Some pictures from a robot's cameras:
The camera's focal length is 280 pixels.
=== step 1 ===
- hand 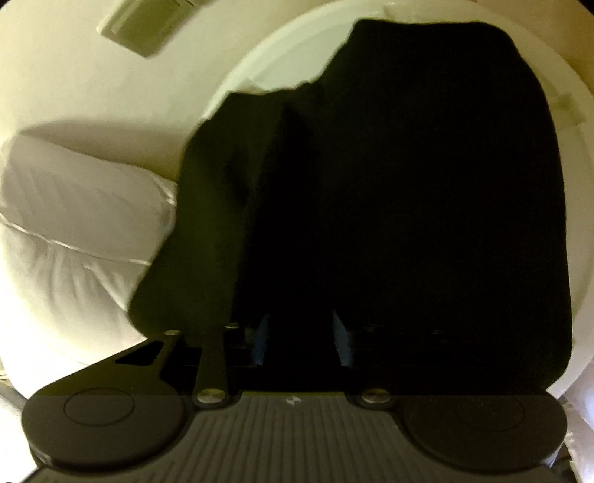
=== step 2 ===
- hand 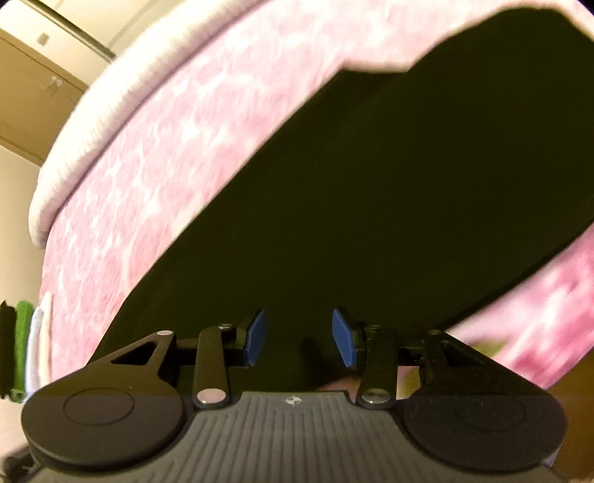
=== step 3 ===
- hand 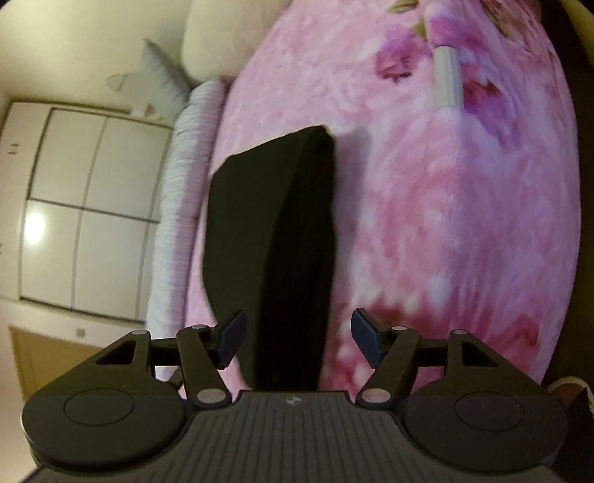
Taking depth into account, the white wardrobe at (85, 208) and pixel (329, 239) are 224.7 cm apart.
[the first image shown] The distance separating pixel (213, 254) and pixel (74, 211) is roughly 23.6 cm.
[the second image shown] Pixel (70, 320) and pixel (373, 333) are 59.6 cm apart.
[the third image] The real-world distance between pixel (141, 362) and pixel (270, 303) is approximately 13.4 cm.
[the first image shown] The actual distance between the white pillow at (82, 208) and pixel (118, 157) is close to 11.4 cm.
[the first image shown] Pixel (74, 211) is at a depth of 27.2 cm.
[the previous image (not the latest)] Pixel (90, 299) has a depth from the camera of 38.5 cm.
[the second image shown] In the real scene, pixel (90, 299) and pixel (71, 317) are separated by 10.7 cm, point to point.
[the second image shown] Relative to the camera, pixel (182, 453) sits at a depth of 3.8 cm.
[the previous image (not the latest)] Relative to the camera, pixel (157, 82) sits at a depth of 61.0 cm.
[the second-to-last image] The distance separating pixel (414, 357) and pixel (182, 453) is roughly 7.5 cm.
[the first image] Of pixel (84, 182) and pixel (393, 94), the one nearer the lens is pixel (393, 94).
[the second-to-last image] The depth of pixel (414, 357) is 8.3 cm.
